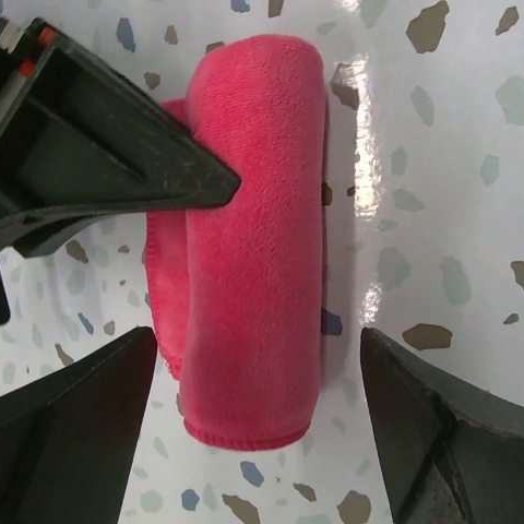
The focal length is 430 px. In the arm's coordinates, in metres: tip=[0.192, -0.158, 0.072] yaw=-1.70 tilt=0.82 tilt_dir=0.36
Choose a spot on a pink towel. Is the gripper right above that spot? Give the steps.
Pink towel: pixel (237, 264)
Going straight down, the gripper lands at: (278, 323)
Gap right in the image ≈ -0.015 m
Gap up in the image ≈ 0.022 m
Image right, in the arm's axes = (cos(yaw), sin(yaw)) = (cos(-1.70), sin(-1.70)) = (-0.129, -0.992)
Image up, in the arm's axes = (-sin(yaw), cos(yaw)) = (0.992, -0.129)
Move = gap right × image right + gap up × image up = -0.015 × (-0.129, -0.992) + 0.022 × (0.992, -0.129) = (0.024, 0.012) m
New position = tip + move = (0.192, -0.158) + (0.024, 0.012) = (0.216, -0.146) m
Length of the move = √(0.024² + 0.012²) = 0.027 m
Lined up (within 0.02 m)? 0.027 ≥ 0.02, so no
